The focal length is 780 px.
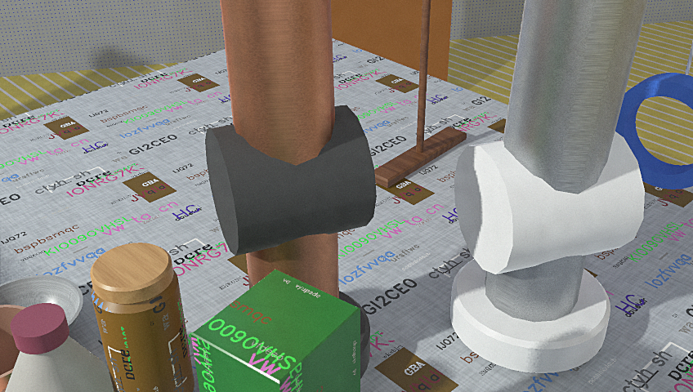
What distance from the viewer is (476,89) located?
2.816 m

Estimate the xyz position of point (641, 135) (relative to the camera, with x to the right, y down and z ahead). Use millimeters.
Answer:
(953, -196, 2505)

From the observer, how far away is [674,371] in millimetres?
654

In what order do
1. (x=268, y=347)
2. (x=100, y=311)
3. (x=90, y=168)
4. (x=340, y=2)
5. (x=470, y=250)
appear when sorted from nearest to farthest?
(x=268, y=347) < (x=100, y=311) < (x=470, y=250) < (x=90, y=168) < (x=340, y=2)

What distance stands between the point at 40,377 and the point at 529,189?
35.6 cm

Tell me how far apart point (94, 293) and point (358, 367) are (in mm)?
222

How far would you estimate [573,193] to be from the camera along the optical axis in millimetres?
586

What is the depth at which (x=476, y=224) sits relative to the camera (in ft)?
2.088

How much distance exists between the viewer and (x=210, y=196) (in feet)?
2.939

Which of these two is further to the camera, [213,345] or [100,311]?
[100,311]

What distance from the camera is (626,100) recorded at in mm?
719

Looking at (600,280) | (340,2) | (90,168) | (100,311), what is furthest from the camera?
(340,2)

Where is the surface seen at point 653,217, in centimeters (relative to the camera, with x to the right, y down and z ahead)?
(33.6, 2.4, 85.0)

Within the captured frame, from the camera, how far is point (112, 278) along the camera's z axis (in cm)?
55.2

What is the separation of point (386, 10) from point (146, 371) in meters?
1.877

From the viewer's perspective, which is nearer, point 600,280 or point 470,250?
point 470,250

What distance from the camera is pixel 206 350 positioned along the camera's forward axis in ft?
1.366

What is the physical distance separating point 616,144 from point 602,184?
4.0cm

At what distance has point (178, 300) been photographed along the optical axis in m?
0.581

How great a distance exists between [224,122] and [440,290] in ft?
1.459

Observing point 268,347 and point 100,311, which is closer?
point 268,347

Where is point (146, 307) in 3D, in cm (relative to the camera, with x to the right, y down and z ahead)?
(-14.3, 8.0, 55.4)

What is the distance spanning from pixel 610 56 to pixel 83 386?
396mm
